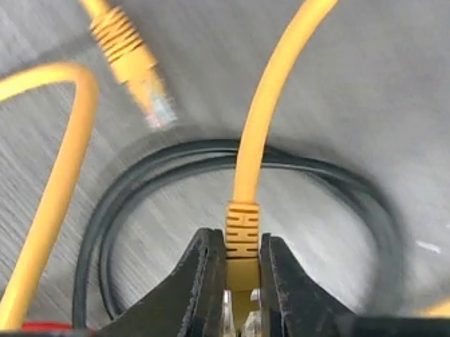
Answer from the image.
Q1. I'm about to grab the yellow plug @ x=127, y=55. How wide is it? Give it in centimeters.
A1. 1.4 centimeters

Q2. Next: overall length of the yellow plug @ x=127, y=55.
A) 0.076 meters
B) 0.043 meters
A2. B

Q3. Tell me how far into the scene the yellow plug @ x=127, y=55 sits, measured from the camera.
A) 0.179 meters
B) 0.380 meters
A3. A

